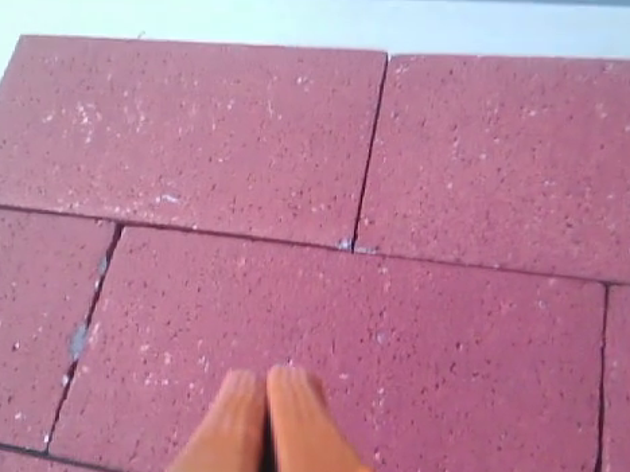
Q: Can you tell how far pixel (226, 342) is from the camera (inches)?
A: Approx. 12.4 in.
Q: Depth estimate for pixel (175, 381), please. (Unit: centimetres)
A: Approx. 31.1 cm.
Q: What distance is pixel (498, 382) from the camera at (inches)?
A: Approx. 11.4 in.
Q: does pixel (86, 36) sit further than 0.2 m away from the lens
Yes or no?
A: Yes.
